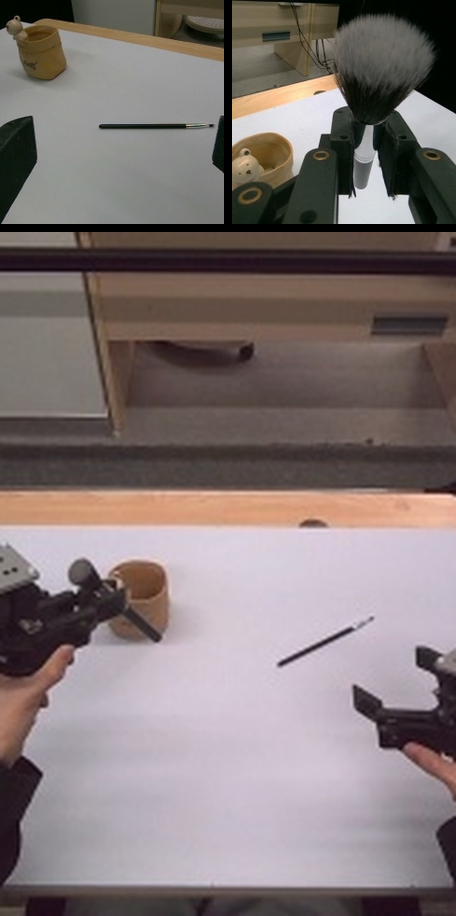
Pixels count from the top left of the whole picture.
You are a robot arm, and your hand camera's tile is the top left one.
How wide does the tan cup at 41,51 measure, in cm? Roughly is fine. 8
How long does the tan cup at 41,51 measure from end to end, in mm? 108
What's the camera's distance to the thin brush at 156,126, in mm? 270
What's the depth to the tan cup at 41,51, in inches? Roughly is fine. 13
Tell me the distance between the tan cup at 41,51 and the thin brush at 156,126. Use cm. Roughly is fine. 22
